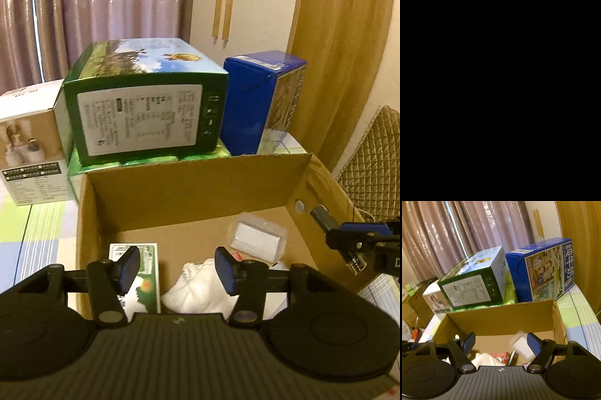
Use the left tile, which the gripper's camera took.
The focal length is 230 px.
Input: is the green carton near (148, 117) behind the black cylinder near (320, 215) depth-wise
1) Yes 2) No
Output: 1
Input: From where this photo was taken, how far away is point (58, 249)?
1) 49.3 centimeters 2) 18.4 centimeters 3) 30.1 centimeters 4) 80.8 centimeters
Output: 3
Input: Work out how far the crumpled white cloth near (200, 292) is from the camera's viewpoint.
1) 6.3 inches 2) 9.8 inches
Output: 2
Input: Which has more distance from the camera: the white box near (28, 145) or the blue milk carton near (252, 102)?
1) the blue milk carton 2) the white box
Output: 1
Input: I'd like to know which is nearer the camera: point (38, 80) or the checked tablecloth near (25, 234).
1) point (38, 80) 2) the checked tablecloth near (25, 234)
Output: 2
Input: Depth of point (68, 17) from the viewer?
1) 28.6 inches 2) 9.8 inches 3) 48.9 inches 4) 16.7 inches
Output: 1
